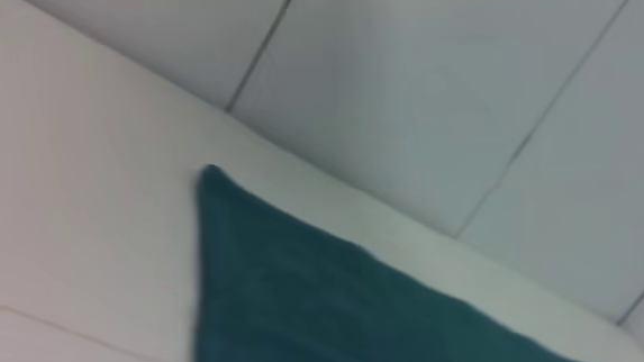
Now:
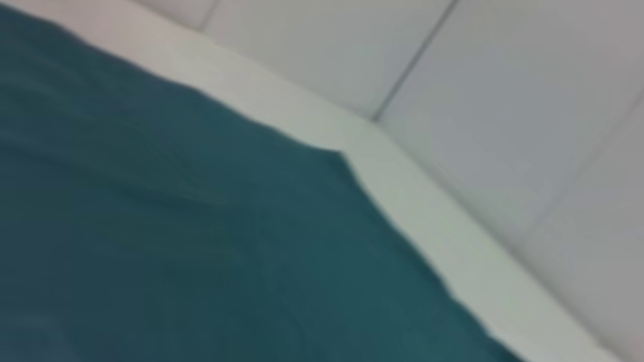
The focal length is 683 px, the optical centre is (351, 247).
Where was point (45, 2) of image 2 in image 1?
[346, 225]
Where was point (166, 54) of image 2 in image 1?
[435, 265]
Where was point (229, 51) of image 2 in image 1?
[482, 256]
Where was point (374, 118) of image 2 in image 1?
[619, 322]
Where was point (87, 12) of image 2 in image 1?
[375, 231]
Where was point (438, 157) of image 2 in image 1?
out of view
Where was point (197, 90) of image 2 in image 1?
[465, 303]
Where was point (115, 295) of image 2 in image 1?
out of view
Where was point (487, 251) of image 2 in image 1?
out of view
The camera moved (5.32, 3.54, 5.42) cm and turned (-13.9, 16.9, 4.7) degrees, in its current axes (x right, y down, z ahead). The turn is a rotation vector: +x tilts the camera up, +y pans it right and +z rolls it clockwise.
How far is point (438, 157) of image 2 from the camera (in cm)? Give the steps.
Match in image 1: out of view, so can't triangulate
Depth by eye ≈ 114.6 cm
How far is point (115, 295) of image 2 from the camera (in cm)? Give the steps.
Match in image 1: out of view, so can't triangulate
Depth by eye ≈ 33.7 cm
